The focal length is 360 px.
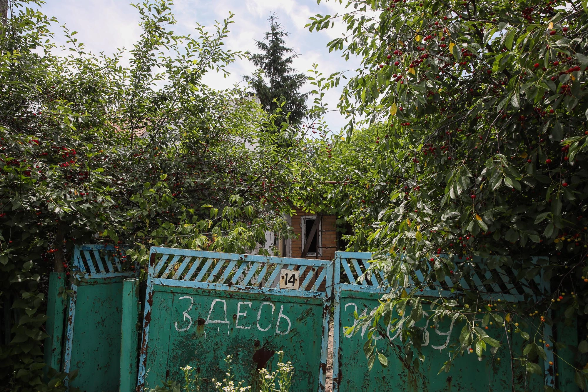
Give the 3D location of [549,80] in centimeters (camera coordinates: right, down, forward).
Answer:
(111, -50, 158)

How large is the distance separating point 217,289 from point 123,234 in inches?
54.6

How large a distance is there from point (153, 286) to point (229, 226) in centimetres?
79

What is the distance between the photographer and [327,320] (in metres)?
2.53

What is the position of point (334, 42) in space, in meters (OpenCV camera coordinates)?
(0.28, -1.06, 2.52)

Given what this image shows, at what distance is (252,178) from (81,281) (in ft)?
6.15

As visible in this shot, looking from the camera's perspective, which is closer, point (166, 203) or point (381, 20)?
point (381, 20)

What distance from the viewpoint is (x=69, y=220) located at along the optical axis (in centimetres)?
285

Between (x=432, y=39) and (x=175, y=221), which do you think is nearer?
(x=432, y=39)

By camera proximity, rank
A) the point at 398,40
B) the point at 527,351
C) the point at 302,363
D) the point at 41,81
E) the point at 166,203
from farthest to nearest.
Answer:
1. the point at 41,81
2. the point at 166,203
3. the point at 302,363
4. the point at 398,40
5. the point at 527,351

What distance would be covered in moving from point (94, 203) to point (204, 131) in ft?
4.60

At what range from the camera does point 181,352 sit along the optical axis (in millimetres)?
2611

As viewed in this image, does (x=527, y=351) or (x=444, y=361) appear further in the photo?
(x=444, y=361)

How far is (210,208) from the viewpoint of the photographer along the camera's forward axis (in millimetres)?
3678

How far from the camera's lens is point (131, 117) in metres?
3.87

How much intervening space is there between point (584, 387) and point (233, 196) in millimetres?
2471

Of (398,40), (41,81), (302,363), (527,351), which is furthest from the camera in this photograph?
(41,81)

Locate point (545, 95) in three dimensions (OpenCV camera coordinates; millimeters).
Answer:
(1385, -554, 2006)

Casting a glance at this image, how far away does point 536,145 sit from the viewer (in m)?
2.09

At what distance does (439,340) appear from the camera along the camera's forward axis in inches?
90.9

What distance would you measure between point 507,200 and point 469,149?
1.70ft

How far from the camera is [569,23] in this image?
178 centimetres

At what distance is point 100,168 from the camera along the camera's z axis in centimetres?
288
